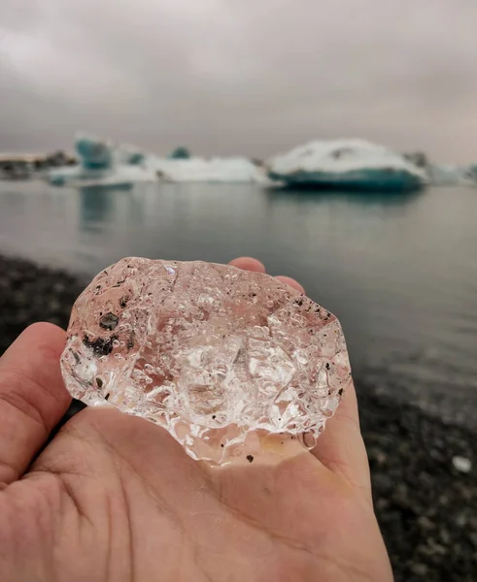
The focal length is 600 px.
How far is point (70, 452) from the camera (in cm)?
18.3
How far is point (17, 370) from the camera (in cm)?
18.8
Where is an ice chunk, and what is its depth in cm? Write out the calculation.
Pixel: (207, 355)
Edge pixels: (71, 324), (345, 388)
Apparent size = sqrt((345 - 71)^2 + (388 - 324)^2) = 281 px
Physical size ≈ 8.8 cm
Depth = focal length * physical size / apparent size = 600 * 8.8 / 281 = 18.8 cm
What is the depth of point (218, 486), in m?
0.185
